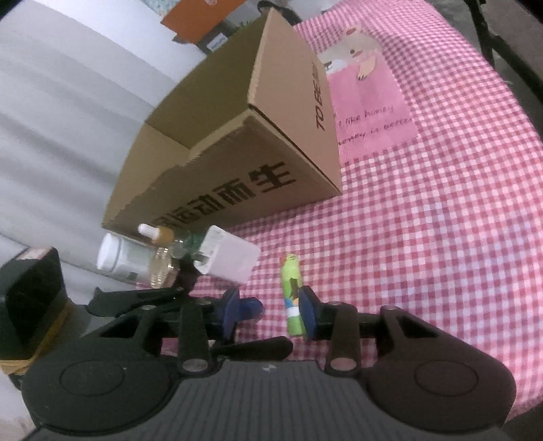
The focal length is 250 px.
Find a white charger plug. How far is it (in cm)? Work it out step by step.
Pixel: (227, 260)
Opposite edges: (200, 245), (252, 270)
Size in pixels = √((252 − 200)² + (270 − 245)²) = 58 px
Real size ≈ 5.6 cm
Distance = focal length × real size ÷ size in pixels = 250 × 5.6 ÷ 58 = 24.1 cm
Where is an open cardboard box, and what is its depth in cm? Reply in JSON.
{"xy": [257, 142], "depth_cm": 16.3}
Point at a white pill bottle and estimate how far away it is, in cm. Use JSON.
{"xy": [116, 261], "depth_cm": 28.2}
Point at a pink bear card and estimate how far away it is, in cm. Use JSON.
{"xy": [369, 116], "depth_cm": 21.4}
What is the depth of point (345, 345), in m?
0.065
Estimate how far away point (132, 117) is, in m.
1.161
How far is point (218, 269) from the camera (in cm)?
22.9
